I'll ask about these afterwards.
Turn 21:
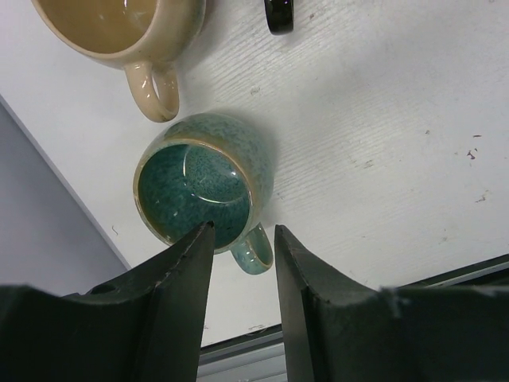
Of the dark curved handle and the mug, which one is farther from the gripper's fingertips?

mug

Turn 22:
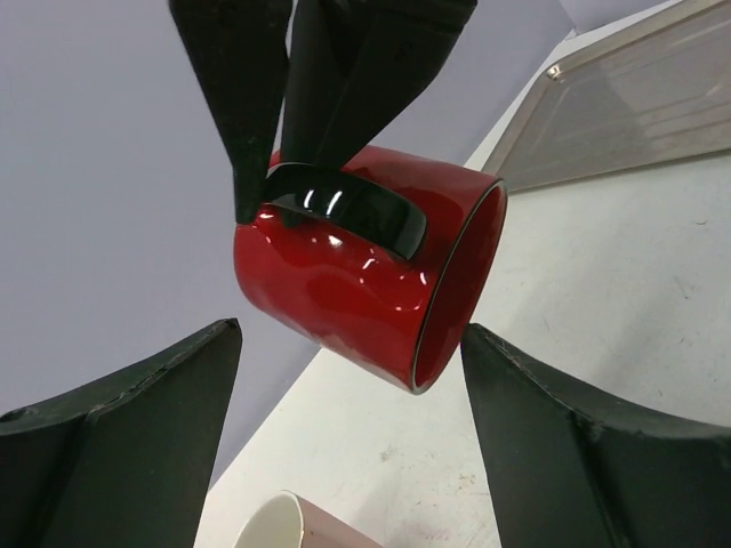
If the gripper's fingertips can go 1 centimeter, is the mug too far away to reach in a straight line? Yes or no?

yes

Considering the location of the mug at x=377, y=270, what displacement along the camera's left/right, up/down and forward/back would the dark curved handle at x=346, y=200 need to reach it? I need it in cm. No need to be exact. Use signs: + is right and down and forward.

[1, 2, 3]

